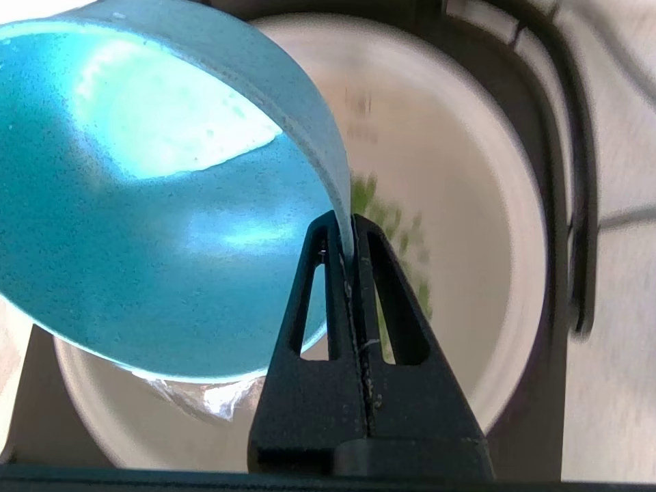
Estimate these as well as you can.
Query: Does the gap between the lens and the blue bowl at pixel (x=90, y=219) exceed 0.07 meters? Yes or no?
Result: Yes
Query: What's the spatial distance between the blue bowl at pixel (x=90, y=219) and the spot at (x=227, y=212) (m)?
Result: 0.049 meters
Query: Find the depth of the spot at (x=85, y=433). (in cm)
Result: 20.3 centimeters
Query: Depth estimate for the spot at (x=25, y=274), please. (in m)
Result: 0.135 meters
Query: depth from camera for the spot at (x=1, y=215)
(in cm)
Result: 12.8 centimeters
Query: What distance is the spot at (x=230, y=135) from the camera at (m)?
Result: 0.154 meters
